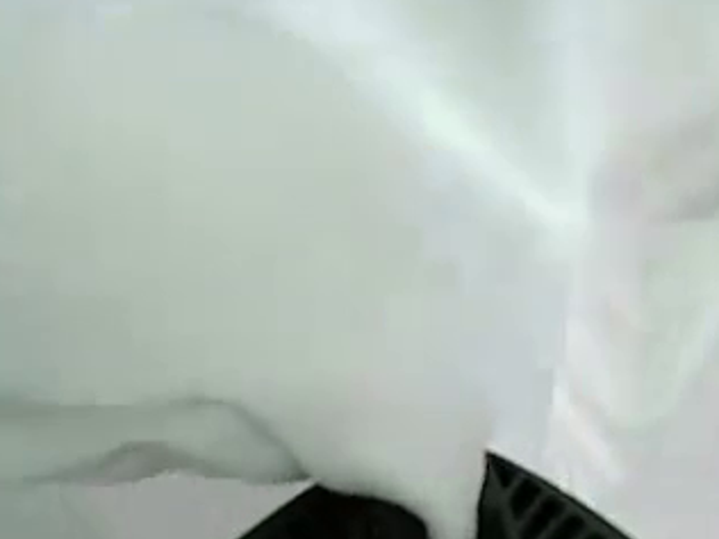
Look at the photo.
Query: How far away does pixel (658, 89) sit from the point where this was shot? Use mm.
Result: 191 mm
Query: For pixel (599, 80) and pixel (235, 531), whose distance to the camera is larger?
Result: Pixel (235, 531)
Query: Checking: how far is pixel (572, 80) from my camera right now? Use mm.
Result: 191 mm
